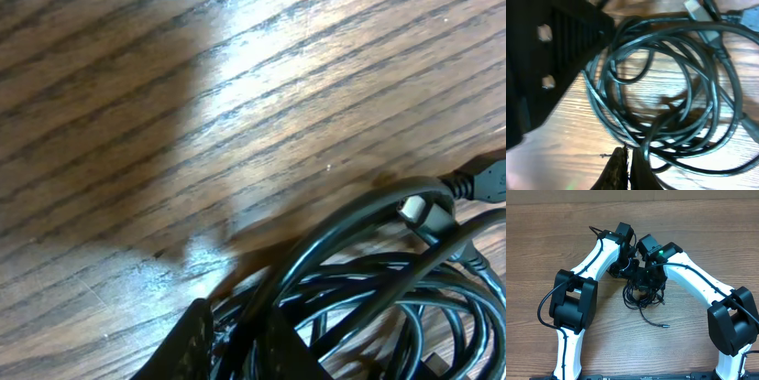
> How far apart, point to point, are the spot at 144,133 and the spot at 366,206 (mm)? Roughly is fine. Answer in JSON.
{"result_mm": 63}
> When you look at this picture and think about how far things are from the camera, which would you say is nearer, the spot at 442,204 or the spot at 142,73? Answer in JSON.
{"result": "spot at 142,73"}
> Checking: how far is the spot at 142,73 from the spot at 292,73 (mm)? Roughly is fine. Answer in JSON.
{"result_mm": 37}
